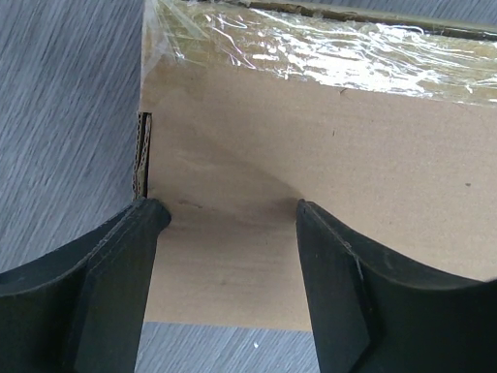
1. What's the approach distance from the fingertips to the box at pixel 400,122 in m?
0.02
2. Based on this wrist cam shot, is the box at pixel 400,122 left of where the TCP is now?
No
